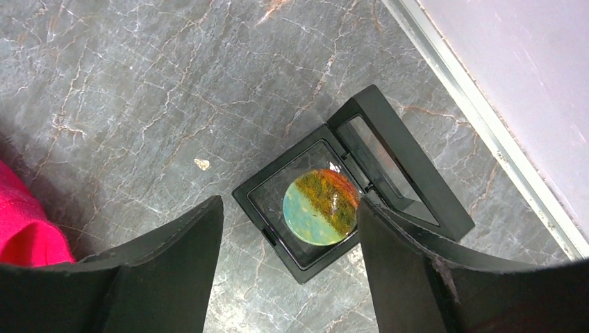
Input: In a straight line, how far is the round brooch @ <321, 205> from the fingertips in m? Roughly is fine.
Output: It's 0.03 m.
